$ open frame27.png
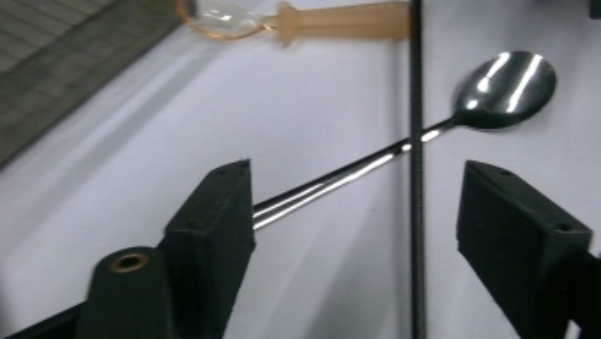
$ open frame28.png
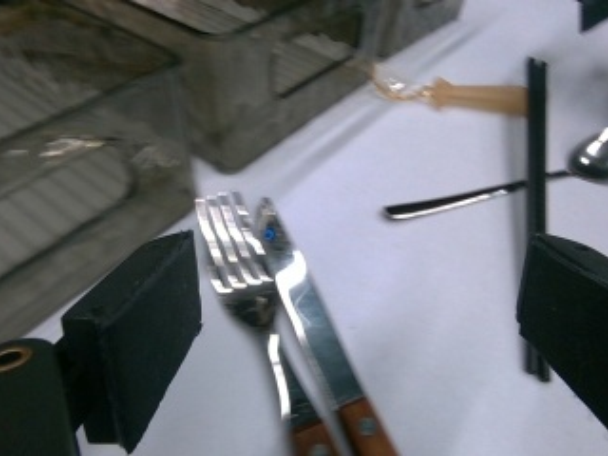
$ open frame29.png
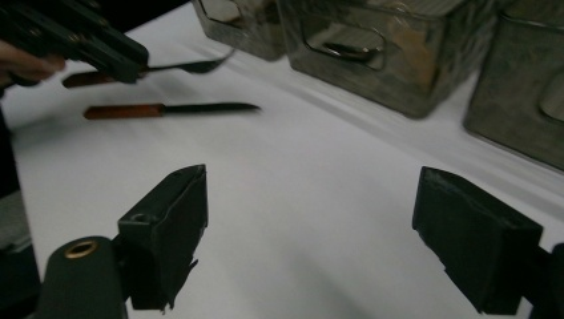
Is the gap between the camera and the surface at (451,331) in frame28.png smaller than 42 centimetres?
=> yes
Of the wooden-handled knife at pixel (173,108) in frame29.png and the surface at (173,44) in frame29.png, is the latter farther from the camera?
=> yes
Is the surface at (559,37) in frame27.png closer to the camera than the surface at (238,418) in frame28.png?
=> no
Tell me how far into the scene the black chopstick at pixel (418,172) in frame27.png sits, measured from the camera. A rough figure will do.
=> about 16 centimetres
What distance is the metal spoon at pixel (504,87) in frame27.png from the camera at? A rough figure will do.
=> about 17 centimetres
